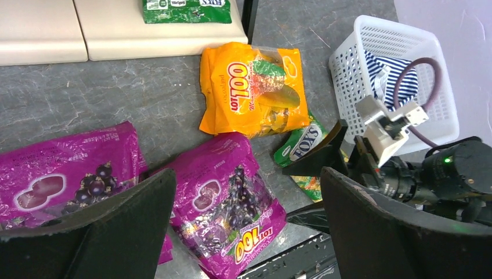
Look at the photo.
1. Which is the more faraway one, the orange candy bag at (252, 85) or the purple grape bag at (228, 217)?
The orange candy bag.
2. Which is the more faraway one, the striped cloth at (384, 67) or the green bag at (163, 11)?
The striped cloth.
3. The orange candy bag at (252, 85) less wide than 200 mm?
Yes.
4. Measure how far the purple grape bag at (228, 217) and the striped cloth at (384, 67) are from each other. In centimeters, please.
45 cm.
